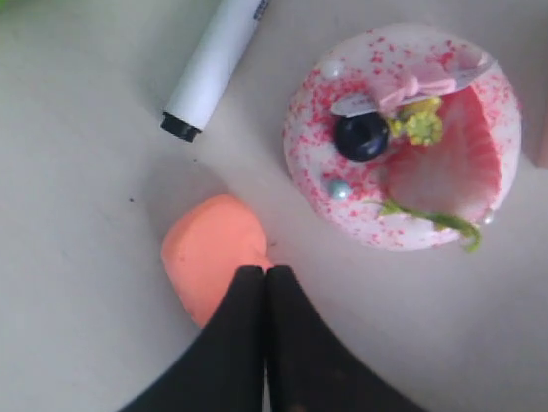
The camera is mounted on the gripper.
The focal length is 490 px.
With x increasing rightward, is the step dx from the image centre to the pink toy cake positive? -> yes
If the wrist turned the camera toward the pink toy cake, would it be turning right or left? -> right
